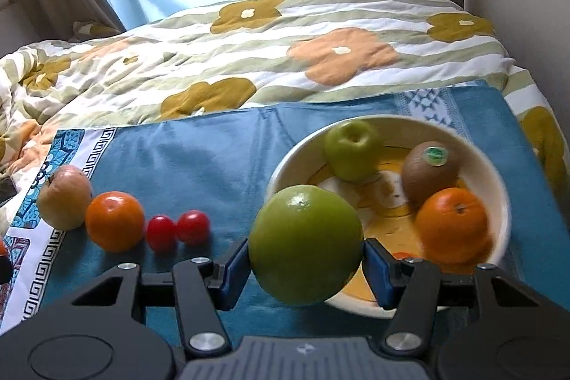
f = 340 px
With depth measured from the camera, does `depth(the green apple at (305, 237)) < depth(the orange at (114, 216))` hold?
yes
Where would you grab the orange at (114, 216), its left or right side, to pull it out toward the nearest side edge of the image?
left
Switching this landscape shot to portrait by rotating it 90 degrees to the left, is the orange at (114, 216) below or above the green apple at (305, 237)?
below
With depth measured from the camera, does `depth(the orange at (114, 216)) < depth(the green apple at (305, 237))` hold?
no
